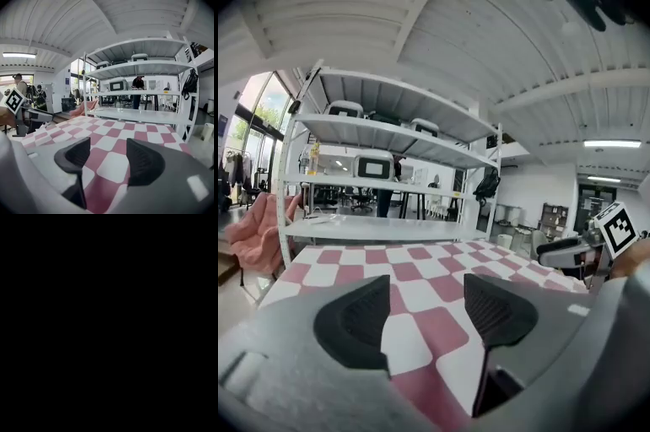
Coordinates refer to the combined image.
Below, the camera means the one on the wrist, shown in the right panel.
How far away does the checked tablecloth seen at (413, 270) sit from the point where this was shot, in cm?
~33 centimeters.
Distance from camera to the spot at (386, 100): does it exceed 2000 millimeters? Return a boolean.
False
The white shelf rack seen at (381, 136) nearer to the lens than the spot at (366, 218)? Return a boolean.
True
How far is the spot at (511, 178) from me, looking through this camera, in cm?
~500 centimeters.
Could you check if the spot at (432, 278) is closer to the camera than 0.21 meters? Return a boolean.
False
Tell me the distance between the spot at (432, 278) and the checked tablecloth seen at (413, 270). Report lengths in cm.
~6 centimeters.
